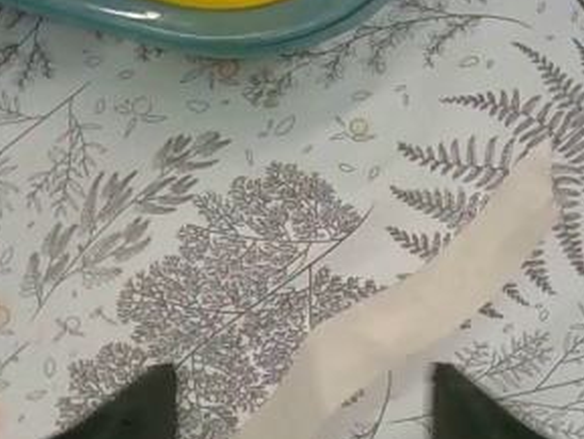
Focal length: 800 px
How far does the camera sit from the spot at pixel [542, 112]? I need it in m. Tell me briefly.
Somewhere near 0.357 meters.
What's the z-distance of the spot at pixel [294, 63] from the camera? I need it in m. Tell me briefly.
The depth is 0.357 meters.
Let me know the depth of the spot at pixel [108, 136]. I need it in m. Tell me briefly.
Depth: 0.347 meters.
